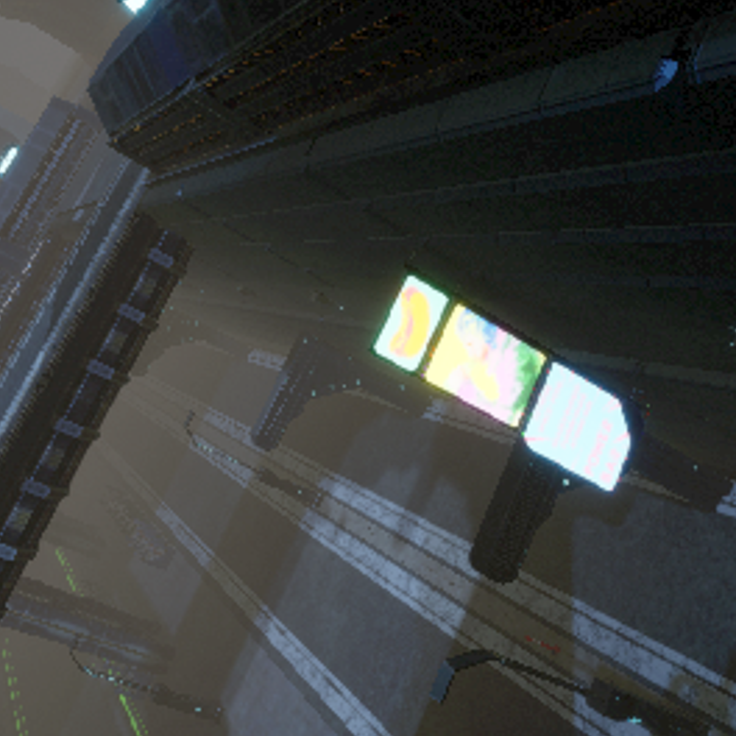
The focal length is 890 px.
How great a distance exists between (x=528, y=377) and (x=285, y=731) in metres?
19.0

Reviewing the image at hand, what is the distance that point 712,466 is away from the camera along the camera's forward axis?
62.1 feet

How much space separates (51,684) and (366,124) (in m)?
48.6

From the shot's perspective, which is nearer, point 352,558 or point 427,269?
point 427,269

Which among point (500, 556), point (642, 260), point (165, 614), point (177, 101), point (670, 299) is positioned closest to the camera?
point (642, 260)

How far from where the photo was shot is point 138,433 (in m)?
55.0

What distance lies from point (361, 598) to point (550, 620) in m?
8.06

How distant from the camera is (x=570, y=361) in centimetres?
1459

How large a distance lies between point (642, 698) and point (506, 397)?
23.4ft

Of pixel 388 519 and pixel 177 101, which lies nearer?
pixel 177 101

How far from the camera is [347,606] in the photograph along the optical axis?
2825 cm

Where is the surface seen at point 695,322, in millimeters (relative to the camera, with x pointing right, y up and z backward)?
(3774, 577, -10155)

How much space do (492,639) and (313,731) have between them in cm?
739

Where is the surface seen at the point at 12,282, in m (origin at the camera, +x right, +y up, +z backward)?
(-12.60, 3.22, -32.03)

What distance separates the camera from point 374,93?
870 cm

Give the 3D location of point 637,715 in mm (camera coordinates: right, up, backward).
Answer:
(4607, -5760, -16013)

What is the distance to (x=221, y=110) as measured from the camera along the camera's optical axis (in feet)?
37.9

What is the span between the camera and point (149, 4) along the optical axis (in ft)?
43.9

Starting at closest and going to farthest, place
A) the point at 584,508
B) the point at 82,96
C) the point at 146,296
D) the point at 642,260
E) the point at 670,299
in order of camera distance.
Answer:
the point at 642,260, the point at 670,299, the point at 146,296, the point at 584,508, the point at 82,96

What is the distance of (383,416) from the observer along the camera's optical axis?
103 feet

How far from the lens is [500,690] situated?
21.5 meters

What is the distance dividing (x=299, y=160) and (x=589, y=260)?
3.81 m

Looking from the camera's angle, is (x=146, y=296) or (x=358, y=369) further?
(x=358, y=369)
